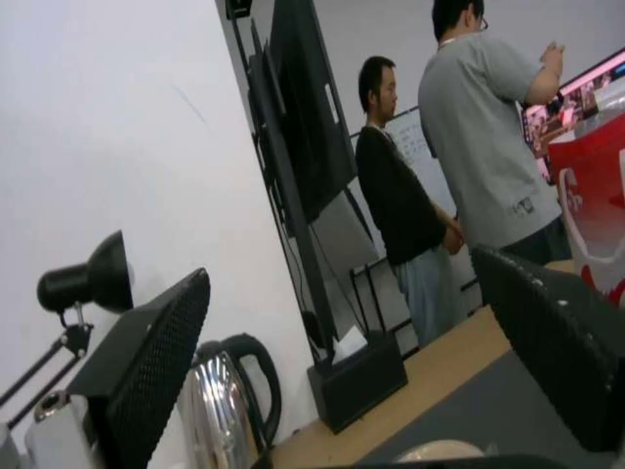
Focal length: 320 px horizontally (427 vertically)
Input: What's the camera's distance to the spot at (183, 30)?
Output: 809 mm
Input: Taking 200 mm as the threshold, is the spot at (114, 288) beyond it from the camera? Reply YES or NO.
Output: YES
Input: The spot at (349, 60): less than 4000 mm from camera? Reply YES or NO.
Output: YES
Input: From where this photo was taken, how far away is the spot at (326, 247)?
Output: 2011 mm
